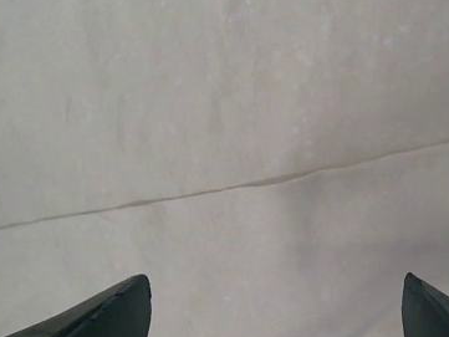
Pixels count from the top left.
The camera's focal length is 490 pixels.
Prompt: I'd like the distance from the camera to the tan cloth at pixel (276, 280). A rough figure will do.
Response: The tan cloth at pixel (276, 280) sits about 23 cm away.

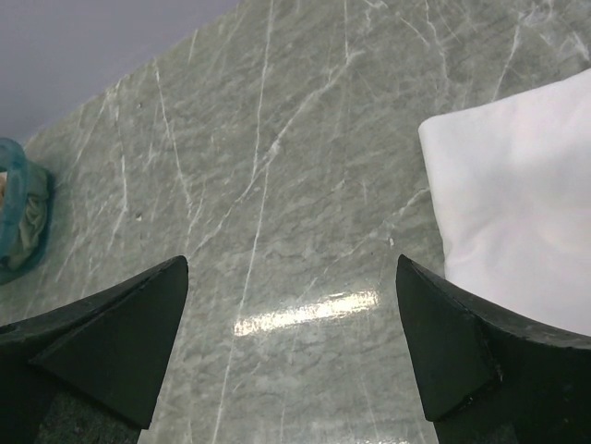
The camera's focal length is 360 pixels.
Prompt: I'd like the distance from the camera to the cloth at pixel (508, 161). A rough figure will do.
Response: The cloth at pixel (508, 161) sits about 29 cm away.

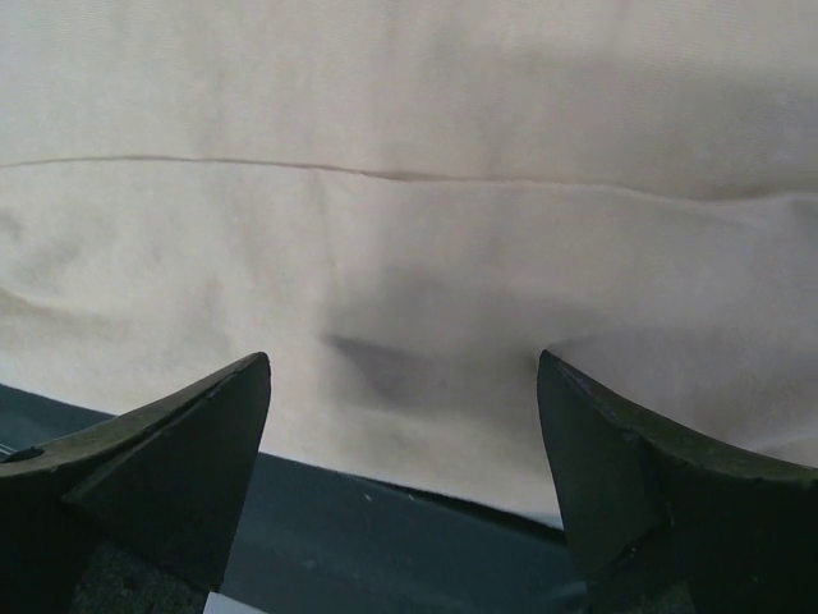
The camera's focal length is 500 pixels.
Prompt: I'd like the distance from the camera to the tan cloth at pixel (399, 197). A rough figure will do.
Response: The tan cloth at pixel (399, 197) sits about 14 cm away.

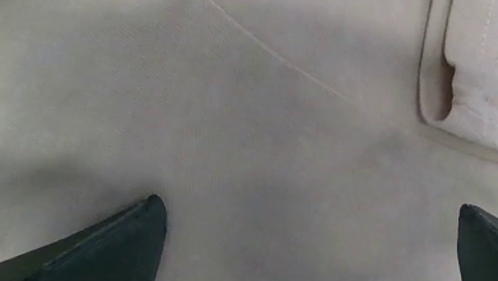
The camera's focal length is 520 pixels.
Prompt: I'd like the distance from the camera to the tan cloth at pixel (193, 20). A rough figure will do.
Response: The tan cloth at pixel (193, 20) sits about 14 cm away.

